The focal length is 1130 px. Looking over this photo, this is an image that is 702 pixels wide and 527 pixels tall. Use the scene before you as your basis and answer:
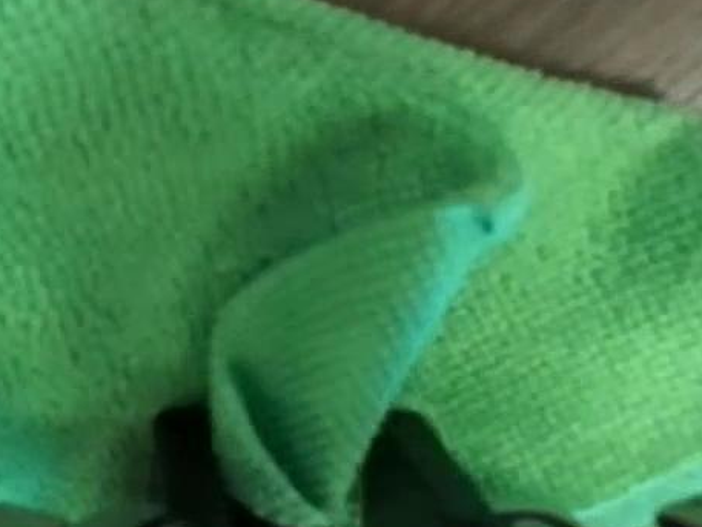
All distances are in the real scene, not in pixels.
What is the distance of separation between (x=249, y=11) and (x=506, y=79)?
1.39 inches

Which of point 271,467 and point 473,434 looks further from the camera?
point 473,434

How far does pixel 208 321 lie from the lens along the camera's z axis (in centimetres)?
15.2

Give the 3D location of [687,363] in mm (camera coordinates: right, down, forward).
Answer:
(45, 14, 169)

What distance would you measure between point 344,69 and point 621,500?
0.245 ft

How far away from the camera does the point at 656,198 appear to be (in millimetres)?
165

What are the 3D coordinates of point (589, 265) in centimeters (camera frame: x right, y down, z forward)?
(3.2, 0.1, 16.6)

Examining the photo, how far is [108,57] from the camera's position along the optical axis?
0.450ft

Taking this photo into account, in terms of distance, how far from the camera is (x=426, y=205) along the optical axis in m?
0.149

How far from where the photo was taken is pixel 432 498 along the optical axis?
147mm

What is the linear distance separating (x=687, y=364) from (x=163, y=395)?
7.3 centimetres

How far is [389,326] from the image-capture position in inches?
5.75

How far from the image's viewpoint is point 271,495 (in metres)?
0.142

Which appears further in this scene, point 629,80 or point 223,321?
point 629,80

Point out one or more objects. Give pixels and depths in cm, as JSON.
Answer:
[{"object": "green towel", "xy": [83, 226], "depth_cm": 14.4}]

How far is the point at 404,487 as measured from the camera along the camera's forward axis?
0.156 metres

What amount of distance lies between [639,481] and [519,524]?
4.1 cm
